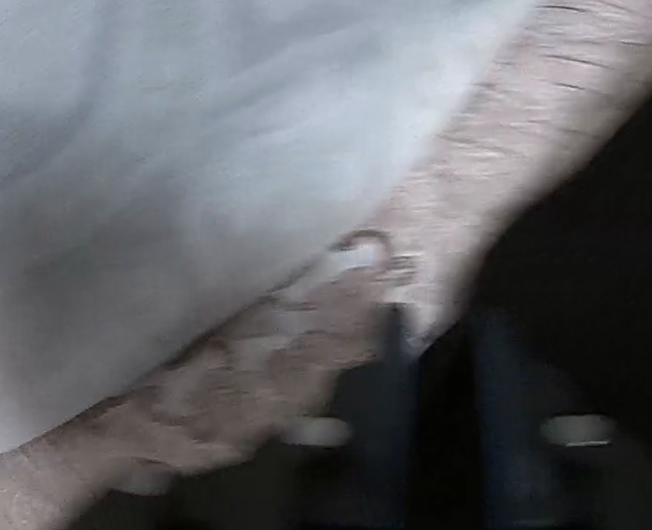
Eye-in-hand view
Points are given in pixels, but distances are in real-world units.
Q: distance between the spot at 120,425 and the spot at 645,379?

Approx. 11 centimeters.

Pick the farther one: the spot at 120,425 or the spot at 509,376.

The spot at 120,425.

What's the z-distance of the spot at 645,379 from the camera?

Approx. 10 centimeters.

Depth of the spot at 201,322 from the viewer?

Approx. 12 centimeters.

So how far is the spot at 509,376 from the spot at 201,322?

Approx. 7 centimeters.

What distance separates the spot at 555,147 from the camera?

Approx. 12 centimeters.

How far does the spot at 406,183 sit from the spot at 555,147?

Approx. 3 centimeters.

